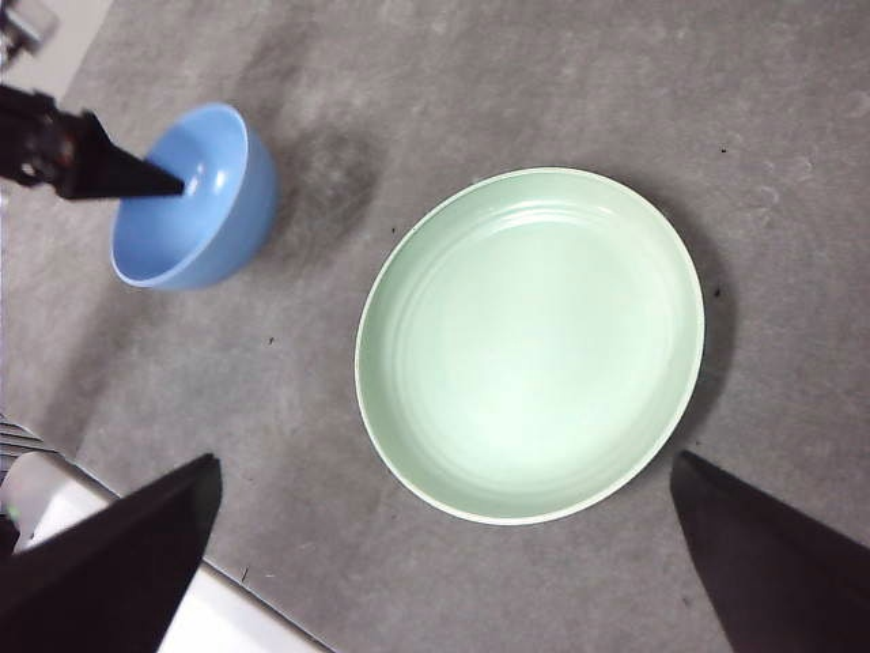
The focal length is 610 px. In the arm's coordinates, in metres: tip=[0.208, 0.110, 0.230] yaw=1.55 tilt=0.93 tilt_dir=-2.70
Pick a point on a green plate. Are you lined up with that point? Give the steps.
Green plate: pixel (530, 339)
Where the gripper would land, going straight down: (669, 551)
Gap right in the image ≈ -0.056 m
Gap up in the image ≈ 0.114 m
Image right, in the arm's axes = (cos(yaw), sin(yaw)) = (cos(1.55), sin(1.55)) = (0.021, 1.000)
Image up, in the arm's axes = (-sin(yaw), cos(yaw)) = (-1.000, 0.021)
Move = gap right * image right + gap up * image up = -0.056 * (0.021, 1.000) + 0.114 * (-1.000, 0.021) = (-0.115, -0.054) m
New position = tip + move = (0.208, 0.110) + (-0.115, -0.054) = (0.093, 0.056) m
Length of the move = sqrt((-0.115)^2 + (-0.054)^2) = 0.127 m
Lined up (within 0.02 m)? 0.127 >= 0.02, so no
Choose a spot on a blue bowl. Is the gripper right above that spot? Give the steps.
Blue bowl: pixel (173, 245)
Where the gripper would land, going straight down: (669, 551)
Gap right in the image ≈ -0.325 m
Gap up in the image ≈ 0.225 m
Image right, in the arm's axes = (cos(yaw), sin(yaw)) = (cos(1.55), sin(1.55)) = (0.021, 1.000)
Image up, in the arm's axes = (-sin(yaw), cos(yaw)) = (-1.000, 0.021)
Move = gap right * image right + gap up * image up = -0.325 * (0.021, 1.000) + 0.225 * (-1.000, 0.021) = (-0.232, -0.320) m
New position = tip + move = (0.208, 0.110) + (-0.232, -0.320) = (-0.024, -0.210) m
Length of the move = sqrt((-0.232)^2 + (-0.320)^2) = 0.395 m
Lined up (within 0.02 m)? 0.395 >= 0.02, so no
